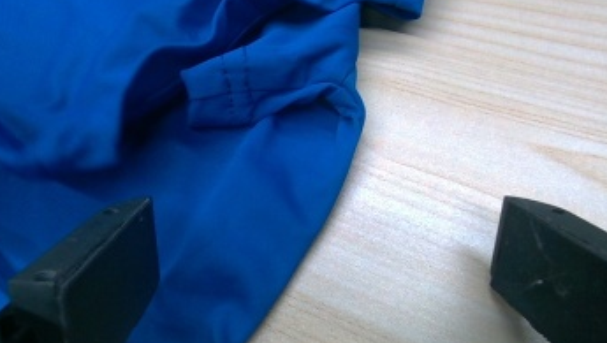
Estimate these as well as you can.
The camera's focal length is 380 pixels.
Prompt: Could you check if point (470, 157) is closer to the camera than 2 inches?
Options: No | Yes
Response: No

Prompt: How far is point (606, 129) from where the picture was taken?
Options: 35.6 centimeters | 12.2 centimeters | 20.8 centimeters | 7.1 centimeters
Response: 12.2 centimeters

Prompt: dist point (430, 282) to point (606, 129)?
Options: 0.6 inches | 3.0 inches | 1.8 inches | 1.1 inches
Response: 3.0 inches

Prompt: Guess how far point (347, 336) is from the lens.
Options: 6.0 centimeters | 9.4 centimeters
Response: 9.4 centimeters

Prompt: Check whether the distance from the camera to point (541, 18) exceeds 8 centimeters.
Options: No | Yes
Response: Yes

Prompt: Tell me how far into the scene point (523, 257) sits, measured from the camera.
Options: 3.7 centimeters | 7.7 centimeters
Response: 7.7 centimeters

